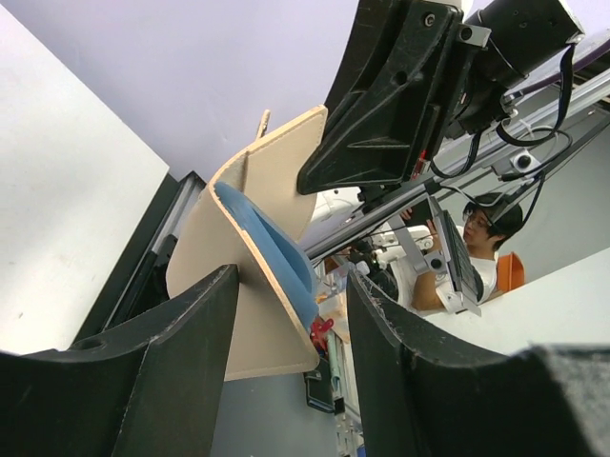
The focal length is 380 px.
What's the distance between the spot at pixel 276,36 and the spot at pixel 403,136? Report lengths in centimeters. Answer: About 51.6cm
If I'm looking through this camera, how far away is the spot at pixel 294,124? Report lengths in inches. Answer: About 7.0in
